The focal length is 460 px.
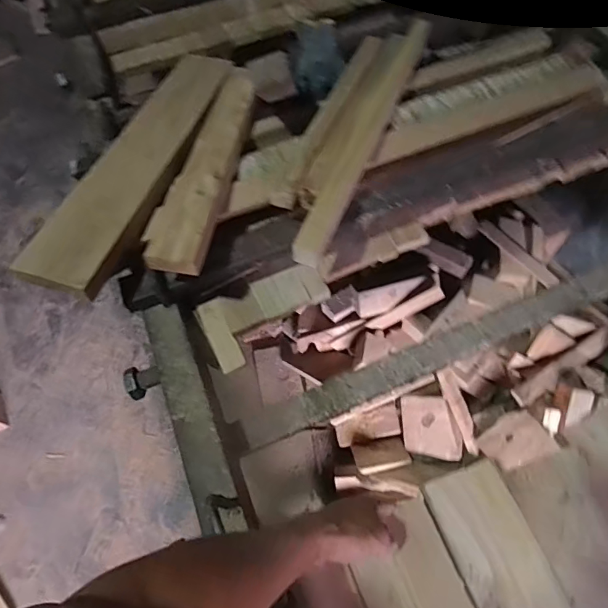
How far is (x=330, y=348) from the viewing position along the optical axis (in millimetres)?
1381

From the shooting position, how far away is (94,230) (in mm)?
603

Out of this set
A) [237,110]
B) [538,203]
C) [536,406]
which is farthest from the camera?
[538,203]

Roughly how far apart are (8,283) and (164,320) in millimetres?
1360

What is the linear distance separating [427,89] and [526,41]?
10.51 inches

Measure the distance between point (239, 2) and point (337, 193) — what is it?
0.731 m

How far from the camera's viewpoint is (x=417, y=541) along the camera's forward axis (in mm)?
567

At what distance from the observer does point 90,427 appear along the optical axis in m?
1.397

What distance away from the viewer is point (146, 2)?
1.008 m

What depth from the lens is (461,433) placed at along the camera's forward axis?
46.98 inches

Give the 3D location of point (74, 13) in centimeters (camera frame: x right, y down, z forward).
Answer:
(-50.7, -64.3, 101.3)

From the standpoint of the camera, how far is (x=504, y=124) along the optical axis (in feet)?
2.443

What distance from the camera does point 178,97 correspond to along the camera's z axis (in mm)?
753

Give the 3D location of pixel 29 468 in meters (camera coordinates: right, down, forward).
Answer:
(-0.818, 0.489, 1.363)

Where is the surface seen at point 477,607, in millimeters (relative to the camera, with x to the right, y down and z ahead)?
(201, 352, 531)

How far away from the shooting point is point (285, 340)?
1.491m

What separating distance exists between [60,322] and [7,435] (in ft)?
1.264

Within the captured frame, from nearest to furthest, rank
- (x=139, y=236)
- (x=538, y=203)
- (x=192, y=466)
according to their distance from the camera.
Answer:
(x=192, y=466)
(x=139, y=236)
(x=538, y=203)

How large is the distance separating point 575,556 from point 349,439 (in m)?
0.777

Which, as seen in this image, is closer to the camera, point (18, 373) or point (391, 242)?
point (391, 242)

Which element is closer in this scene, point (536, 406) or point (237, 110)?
point (237, 110)

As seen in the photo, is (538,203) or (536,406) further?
(538,203)

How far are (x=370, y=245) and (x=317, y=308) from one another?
62.9 cm
